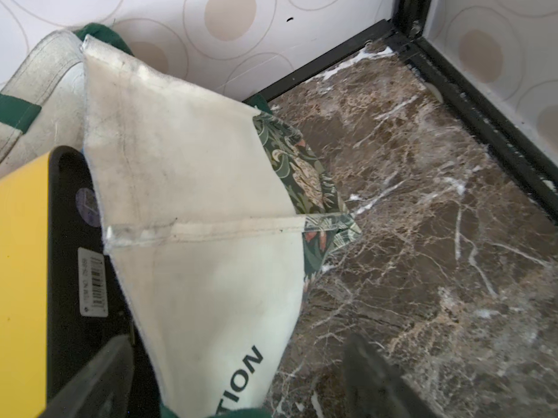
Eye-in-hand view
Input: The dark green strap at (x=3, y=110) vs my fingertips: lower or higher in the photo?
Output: higher
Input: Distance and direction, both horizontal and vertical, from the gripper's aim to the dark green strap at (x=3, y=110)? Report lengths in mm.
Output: left 185; up 31
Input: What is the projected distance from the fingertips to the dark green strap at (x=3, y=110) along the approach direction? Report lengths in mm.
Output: 168
